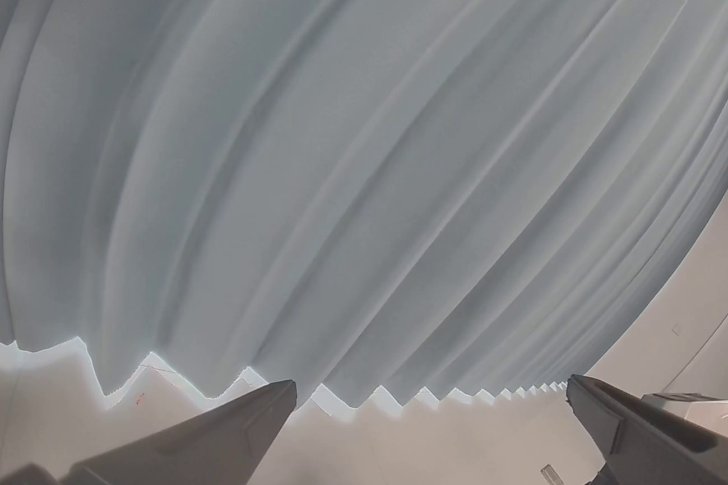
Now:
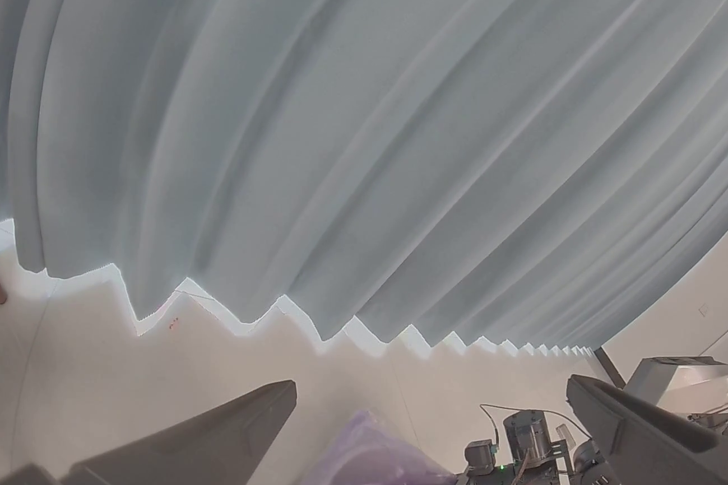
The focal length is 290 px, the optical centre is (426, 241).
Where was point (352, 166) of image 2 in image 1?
[301, 247]
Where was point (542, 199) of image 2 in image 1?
[494, 258]
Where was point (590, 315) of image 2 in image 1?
[563, 352]
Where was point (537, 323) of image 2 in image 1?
[511, 370]
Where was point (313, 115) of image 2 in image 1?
[260, 200]
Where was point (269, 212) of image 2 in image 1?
[226, 292]
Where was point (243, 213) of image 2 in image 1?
[201, 292]
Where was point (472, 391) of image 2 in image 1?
[449, 445]
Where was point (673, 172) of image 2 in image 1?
[625, 210]
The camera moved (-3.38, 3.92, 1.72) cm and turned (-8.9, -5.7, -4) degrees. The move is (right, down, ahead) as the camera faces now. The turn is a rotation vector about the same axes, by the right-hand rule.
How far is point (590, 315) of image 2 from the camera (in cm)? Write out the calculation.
Match in image 1: (563, 352)
Lens distortion: too large to triangulate
Depth ≈ 135.8 cm
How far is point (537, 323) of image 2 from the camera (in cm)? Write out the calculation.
Match in image 1: (511, 370)
Lens distortion: too large to triangulate
Depth ≈ 117.1 cm
